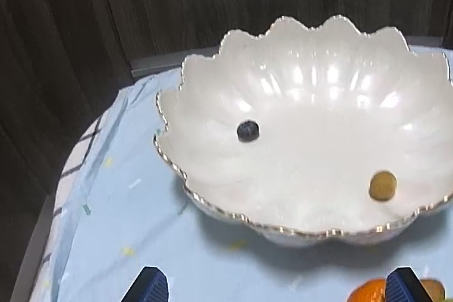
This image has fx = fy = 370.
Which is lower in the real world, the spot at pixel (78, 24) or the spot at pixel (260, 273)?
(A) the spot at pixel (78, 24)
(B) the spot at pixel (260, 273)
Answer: B
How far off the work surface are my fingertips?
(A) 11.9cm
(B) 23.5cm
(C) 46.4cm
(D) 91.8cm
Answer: A
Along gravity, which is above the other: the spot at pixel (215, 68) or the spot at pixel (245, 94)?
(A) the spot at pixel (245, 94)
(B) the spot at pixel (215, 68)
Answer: B
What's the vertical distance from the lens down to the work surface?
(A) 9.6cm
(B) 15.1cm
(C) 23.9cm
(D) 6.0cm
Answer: C
